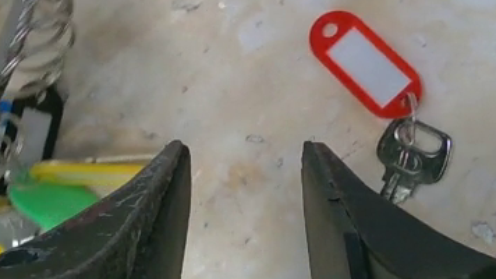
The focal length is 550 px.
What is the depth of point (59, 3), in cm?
16.3
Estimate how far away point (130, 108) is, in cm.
22.0
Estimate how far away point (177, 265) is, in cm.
11.9
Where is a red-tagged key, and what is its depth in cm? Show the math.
Location: (344, 45)
Edges: (320, 18), (409, 107)
Size in pixels = sqrt((409 - 320)**2 + (107 - 18)**2) = 126 px
Physical size ~ 4.7 cm
Depth = focal length * physical size / size in pixels = 550 * 4.7 / 126 = 20.5 cm
